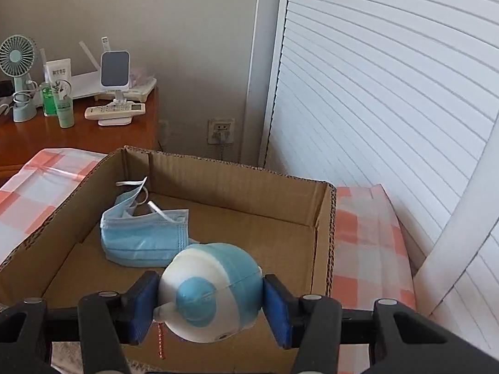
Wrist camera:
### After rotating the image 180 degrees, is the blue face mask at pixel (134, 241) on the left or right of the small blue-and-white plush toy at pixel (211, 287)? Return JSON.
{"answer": "right"}

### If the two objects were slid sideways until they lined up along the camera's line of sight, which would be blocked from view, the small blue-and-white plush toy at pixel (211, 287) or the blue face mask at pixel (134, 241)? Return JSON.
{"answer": "the blue face mask"}

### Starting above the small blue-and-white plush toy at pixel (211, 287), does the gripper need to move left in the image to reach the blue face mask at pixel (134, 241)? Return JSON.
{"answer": "yes"}

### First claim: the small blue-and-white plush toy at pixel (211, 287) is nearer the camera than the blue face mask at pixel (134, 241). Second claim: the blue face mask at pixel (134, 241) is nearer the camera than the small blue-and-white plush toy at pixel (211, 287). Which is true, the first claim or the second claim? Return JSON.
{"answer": "the first claim"}

